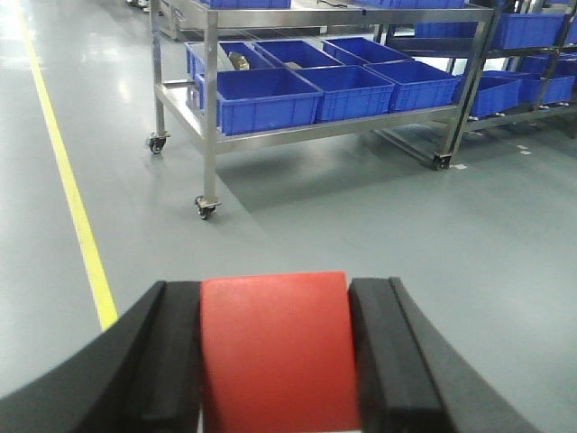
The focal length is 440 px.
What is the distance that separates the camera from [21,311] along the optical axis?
1.427 m

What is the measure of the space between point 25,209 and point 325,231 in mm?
1279

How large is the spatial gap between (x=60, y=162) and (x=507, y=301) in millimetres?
2110

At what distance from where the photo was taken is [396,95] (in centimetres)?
214.6

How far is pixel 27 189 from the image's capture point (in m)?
2.019

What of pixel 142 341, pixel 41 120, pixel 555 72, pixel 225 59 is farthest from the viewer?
pixel 555 72

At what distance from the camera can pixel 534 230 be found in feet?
6.856

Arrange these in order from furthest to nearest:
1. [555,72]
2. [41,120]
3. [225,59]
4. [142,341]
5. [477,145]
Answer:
[555,72] → [477,145] → [41,120] → [225,59] → [142,341]

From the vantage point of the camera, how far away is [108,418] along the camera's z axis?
2.67 inches

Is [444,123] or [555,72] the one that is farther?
[555,72]

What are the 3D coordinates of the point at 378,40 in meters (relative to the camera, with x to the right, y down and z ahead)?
(0.614, -0.977, 2.757)

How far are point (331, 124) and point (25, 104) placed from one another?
6.795 feet

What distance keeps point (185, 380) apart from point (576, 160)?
3.357 metres

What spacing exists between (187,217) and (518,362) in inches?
52.54

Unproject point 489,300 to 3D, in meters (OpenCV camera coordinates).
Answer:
(0.775, 0.378, 1.652)

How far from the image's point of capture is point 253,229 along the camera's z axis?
189.8 centimetres

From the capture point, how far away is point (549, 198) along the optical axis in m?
2.381

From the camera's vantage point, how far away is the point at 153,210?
195.7 centimetres

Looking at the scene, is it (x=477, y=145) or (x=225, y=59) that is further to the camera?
(x=477, y=145)

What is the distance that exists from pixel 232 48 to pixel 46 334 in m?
1.611

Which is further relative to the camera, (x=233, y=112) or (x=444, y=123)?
(x=444, y=123)

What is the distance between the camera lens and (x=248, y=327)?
0.098 metres

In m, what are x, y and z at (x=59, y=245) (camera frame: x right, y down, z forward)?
(-0.840, 0.182, 1.712)
